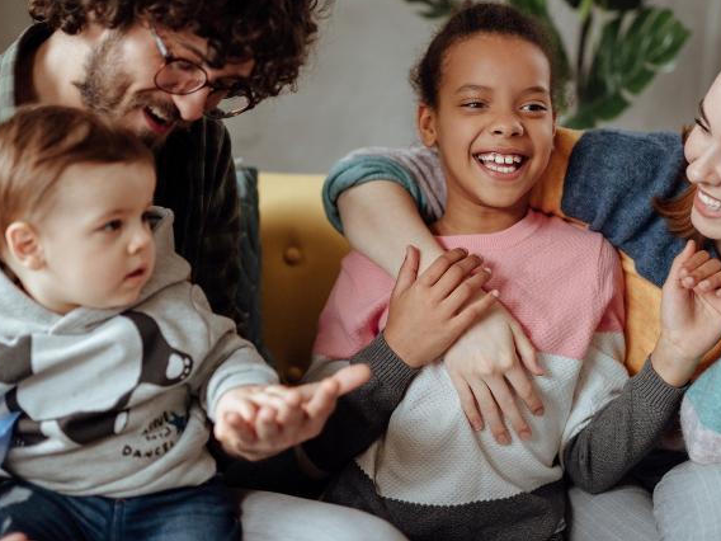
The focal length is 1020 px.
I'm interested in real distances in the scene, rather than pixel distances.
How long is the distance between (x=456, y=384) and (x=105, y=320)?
503mm

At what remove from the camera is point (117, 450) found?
118 centimetres

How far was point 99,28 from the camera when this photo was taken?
1.29 m

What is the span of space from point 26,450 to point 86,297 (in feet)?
0.63

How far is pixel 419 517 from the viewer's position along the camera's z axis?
4.71ft

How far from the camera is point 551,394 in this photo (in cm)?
146

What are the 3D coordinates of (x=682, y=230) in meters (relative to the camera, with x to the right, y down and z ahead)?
(0.48, -0.06, 1.50)

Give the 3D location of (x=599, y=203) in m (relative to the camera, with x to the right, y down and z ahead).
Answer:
(0.37, -0.10, 1.55)

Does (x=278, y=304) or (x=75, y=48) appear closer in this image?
(x=75, y=48)

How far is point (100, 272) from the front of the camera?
1.12 m

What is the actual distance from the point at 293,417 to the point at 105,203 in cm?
30

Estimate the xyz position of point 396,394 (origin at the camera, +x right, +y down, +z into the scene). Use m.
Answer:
(0.05, 0.17, 1.42)

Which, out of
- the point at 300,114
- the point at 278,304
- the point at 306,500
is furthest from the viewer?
the point at 300,114

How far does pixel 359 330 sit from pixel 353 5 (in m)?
1.50

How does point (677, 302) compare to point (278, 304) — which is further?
point (278, 304)

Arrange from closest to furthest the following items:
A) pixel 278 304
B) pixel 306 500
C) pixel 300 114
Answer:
pixel 306 500 → pixel 278 304 → pixel 300 114

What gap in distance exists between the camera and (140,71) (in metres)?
1.25

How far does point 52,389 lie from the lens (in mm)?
1159

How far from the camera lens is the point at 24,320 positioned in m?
1.16

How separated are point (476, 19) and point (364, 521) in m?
0.78

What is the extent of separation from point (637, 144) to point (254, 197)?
66 cm

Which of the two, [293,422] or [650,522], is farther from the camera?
[650,522]

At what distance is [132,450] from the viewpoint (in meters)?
1.19
